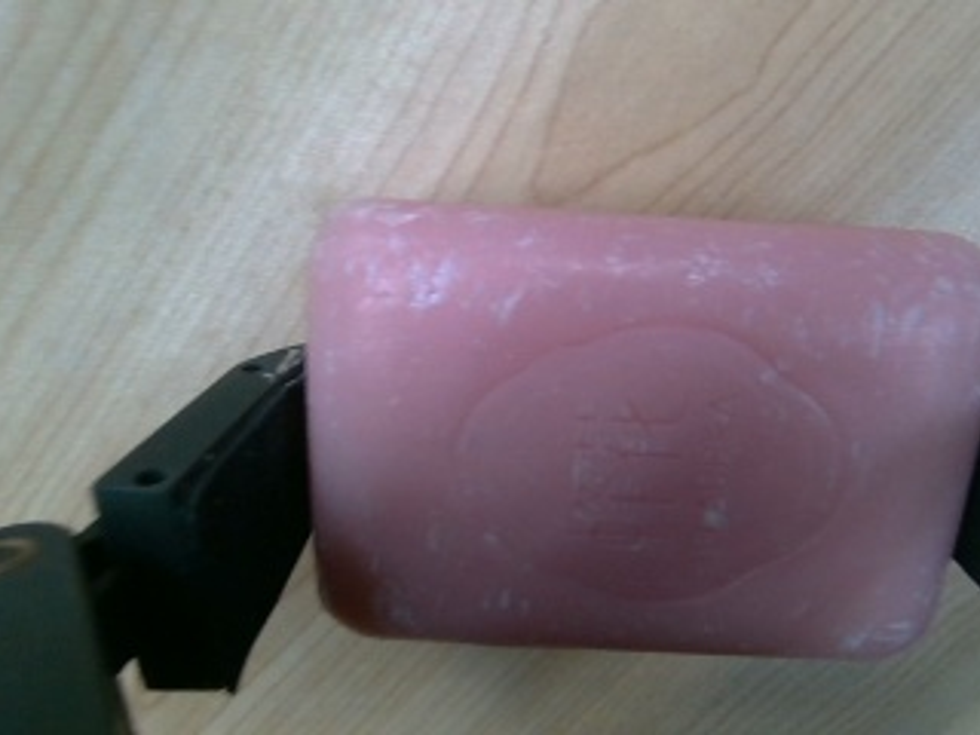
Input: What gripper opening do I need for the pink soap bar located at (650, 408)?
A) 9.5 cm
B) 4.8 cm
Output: B
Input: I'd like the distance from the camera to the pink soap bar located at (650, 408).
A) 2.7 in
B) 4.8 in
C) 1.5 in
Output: A
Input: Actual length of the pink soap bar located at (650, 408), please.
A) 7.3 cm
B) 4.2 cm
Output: A
